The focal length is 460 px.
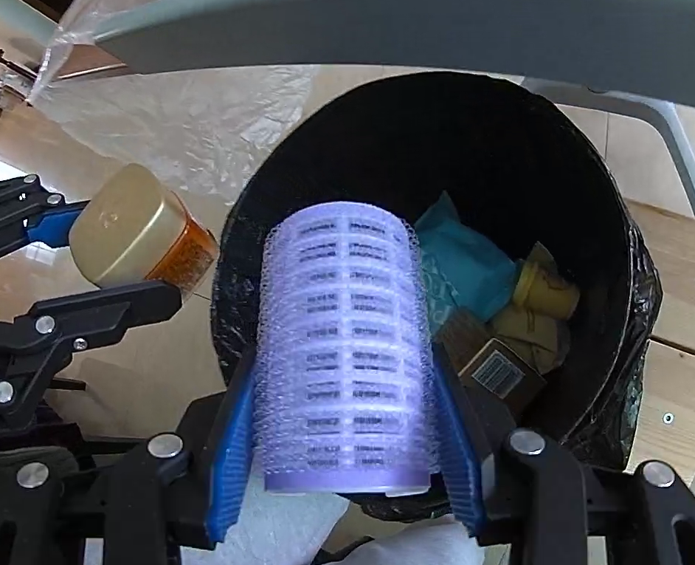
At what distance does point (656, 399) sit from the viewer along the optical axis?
0.340 m

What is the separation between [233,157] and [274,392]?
45.6cm

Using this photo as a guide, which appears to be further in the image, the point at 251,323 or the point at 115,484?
the point at 251,323

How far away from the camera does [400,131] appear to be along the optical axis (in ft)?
0.927

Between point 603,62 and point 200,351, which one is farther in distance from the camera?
point 200,351

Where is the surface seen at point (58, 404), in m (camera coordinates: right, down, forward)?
(-1.212, 0.533, 1.591)

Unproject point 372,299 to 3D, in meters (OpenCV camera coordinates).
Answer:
(0.005, 0.004, 0.099)

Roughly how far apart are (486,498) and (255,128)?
1.696 feet

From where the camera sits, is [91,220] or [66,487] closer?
[66,487]

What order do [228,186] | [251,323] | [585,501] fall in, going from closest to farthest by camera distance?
[585,501] → [251,323] → [228,186]

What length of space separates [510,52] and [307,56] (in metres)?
0.071

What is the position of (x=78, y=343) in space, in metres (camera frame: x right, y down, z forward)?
(-0.087, 0.021, 0.129)

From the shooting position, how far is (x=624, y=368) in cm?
19.7

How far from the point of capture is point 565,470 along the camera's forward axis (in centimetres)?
6.7

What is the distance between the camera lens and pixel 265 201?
0.285m

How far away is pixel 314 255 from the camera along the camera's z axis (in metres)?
0.108

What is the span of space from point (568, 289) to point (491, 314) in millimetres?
59

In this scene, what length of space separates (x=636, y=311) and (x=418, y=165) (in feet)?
0.601

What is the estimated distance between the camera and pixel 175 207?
0.474 feet

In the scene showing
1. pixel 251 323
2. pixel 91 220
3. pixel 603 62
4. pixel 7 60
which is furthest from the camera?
pixel 7 60

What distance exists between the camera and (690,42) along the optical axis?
0.211 feet

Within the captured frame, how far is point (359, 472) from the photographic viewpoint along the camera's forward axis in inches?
3.23

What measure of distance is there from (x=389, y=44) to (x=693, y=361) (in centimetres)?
40.2
